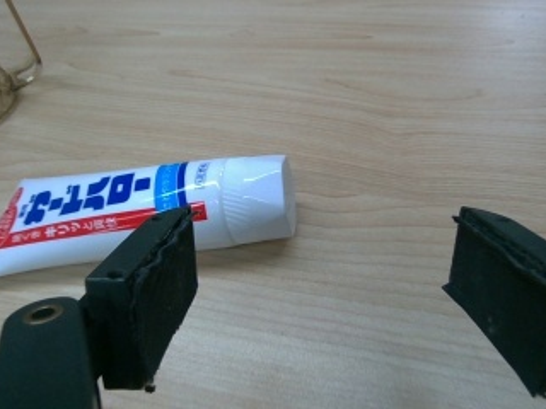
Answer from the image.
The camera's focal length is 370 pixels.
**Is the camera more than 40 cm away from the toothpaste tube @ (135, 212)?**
no

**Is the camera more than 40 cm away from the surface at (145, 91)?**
no

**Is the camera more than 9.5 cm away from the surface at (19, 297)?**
yes

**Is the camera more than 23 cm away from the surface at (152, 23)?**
yes

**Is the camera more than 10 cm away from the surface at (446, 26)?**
yes

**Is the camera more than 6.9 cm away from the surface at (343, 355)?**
yes

